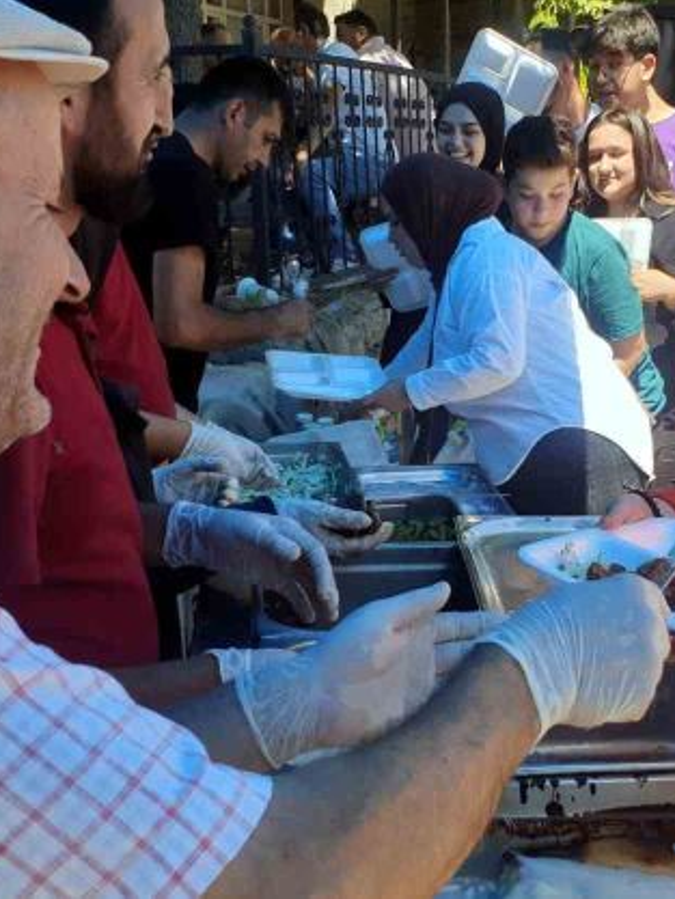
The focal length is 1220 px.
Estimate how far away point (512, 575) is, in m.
2.141
